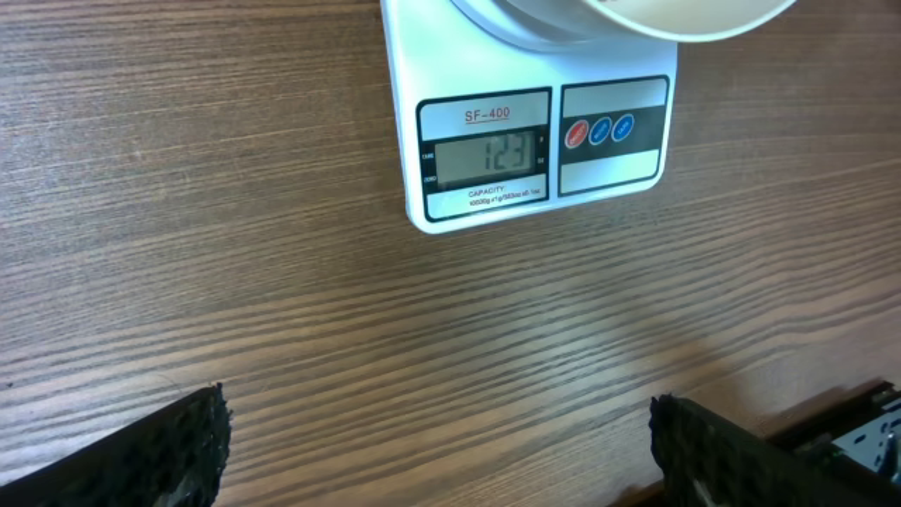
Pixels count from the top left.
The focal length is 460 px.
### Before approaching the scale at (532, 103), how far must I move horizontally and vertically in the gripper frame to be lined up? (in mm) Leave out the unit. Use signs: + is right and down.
[39, -41]

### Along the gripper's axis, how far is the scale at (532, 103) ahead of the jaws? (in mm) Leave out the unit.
152

